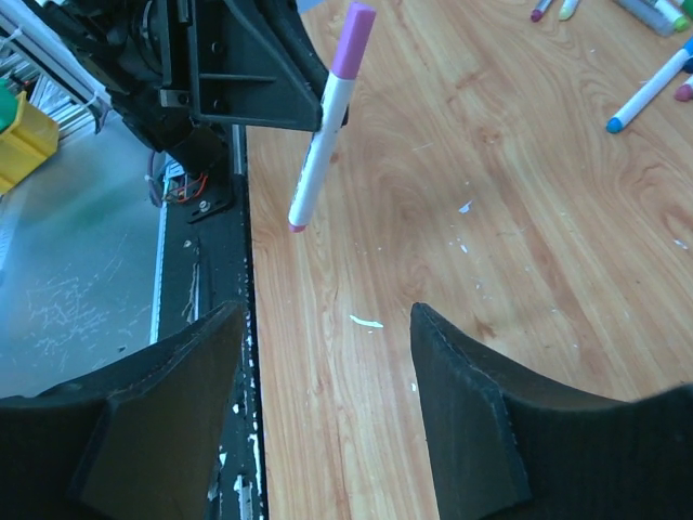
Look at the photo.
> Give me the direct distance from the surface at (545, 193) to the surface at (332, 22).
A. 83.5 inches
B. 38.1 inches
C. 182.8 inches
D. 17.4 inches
D. 17.4 inches
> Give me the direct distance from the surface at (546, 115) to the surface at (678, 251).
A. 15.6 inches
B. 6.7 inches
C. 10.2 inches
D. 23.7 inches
B. 6.7 inches
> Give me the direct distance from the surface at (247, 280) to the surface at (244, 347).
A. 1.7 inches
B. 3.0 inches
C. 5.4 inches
B. 3.0 inches
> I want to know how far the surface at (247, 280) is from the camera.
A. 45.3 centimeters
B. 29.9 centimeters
A. 45.3 centimeters
